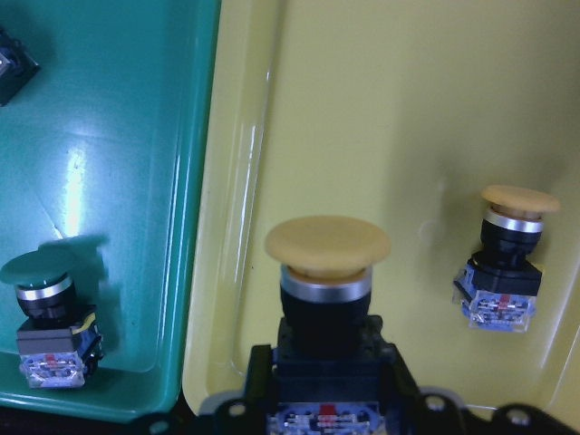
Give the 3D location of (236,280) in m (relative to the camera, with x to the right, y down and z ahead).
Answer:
(-0.033, 0.037, 0.250)

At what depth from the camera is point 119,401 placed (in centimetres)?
25.8

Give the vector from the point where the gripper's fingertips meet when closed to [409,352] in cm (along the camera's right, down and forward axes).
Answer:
(6.3, 2.9, 11.0)

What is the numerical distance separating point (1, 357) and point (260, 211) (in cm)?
19.5

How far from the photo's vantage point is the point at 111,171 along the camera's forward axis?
242mm

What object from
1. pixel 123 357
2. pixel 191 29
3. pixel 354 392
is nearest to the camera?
pixel 354 392

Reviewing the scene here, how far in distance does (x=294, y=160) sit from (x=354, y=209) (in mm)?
46

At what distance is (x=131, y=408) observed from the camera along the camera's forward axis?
0.256 meters

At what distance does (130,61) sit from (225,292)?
0.137 meters

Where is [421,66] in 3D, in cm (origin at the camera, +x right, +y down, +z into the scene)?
(7.0, -8.1, 22.7)

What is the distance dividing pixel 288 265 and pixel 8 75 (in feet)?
0.587

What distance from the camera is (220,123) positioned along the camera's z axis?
8.20 inches

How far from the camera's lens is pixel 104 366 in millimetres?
274

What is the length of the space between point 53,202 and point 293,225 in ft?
0.541

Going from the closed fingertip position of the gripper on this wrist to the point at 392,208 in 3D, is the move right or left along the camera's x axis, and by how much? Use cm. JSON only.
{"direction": "right", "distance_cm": 4.7}

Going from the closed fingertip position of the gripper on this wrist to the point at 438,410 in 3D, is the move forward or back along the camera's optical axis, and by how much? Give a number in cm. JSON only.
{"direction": "back", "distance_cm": 5.2}

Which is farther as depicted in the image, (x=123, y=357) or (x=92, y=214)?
(x=123, y=357)

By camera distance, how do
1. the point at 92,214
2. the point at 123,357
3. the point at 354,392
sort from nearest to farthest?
1. the point at 354,392
2. the point at 92,214
3. the point at 123,357

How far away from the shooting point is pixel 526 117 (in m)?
0.233

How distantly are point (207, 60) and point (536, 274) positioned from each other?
0.202m

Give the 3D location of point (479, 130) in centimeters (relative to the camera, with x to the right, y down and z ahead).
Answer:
(10.5, -4.9, 23.5)

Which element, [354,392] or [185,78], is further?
[185,78]

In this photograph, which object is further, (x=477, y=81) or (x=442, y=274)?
(x=442, y=274)

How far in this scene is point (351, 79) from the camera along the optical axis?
0.229 metres

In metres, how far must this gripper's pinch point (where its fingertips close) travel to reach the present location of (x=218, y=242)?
0.093

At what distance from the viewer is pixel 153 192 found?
0.804 feet

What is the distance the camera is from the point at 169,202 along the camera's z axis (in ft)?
0.808
